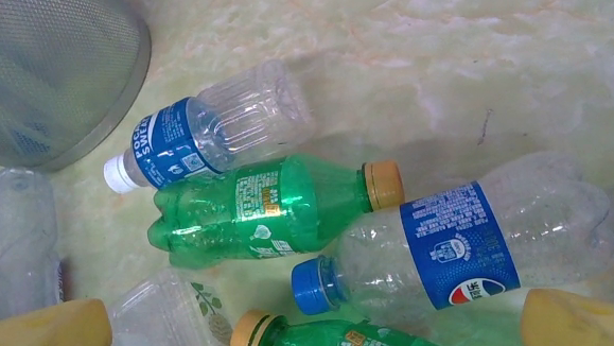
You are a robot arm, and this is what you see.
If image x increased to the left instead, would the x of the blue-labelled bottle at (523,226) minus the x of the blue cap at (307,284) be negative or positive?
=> negative
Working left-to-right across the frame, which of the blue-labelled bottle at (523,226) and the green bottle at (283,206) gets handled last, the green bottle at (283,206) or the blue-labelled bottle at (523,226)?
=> the blue-labelled bottle
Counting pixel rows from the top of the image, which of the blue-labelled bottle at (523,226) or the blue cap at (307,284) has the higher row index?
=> the blue cap
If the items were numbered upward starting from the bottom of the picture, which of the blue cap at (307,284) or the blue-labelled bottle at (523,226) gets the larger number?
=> the blue-labelled bottle
